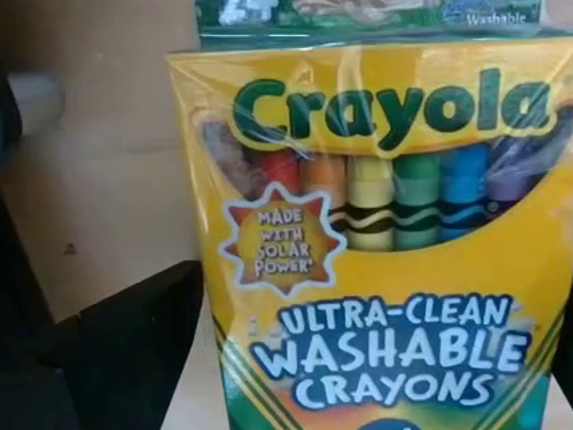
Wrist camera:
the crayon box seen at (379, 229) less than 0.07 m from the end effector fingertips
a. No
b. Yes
b
